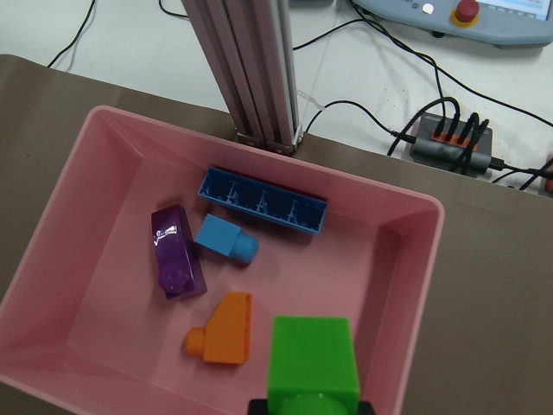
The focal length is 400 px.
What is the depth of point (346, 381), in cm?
13.1
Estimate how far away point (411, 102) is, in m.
0.564
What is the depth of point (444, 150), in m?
0.509
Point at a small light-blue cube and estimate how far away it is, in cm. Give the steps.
Position in the image: (219, 235)
Opposite edges: (201, 227), (256, 251)
Apparent size = √((256 − 201)² + (251 − 227)²) = 60 px
Actual size ≈ 5.9 cm
Depth = focal length × actual size / apparent size = 400 × 5.9 / 60 = 39.3 cm
